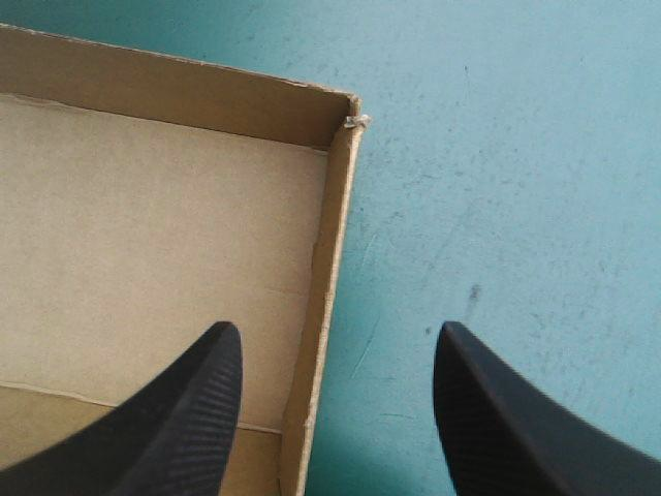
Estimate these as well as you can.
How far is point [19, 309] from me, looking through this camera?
0.307 metres
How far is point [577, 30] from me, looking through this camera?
0.334 metres
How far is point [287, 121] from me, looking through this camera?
0.283 metres
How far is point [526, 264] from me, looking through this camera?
0.321 metres
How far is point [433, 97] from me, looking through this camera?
0.331 metres
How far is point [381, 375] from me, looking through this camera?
0.315 metres
